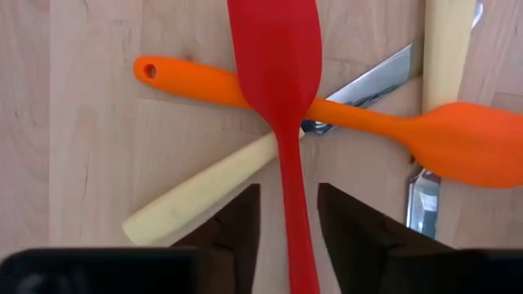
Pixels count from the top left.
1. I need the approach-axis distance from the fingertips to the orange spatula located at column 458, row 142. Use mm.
28mm
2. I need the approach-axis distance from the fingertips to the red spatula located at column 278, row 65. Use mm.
27mm
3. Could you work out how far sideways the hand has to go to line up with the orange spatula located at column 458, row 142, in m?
right 0.087m
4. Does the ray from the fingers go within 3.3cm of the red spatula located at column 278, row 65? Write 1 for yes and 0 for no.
0
